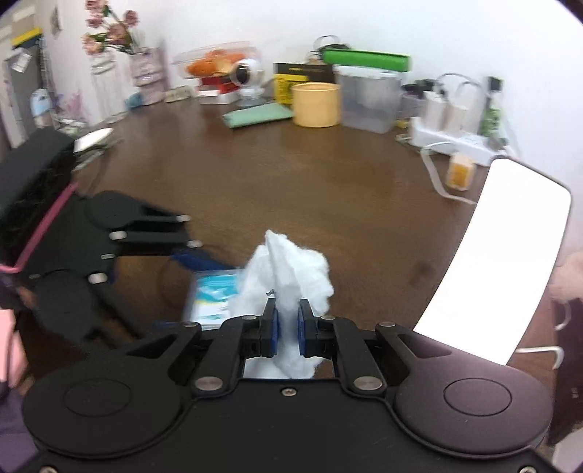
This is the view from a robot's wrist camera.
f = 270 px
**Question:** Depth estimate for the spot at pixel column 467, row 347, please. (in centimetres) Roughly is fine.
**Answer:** about 13 cm

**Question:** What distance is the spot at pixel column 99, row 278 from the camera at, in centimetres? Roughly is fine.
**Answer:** about 14 cm

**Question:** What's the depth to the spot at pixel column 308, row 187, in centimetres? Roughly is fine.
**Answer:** about 33 cm

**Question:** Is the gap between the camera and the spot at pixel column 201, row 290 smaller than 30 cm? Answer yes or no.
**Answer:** yes

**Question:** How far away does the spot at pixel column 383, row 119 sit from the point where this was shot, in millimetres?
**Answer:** about 440 mm

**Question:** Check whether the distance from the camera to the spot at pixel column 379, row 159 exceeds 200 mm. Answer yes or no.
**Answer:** yes

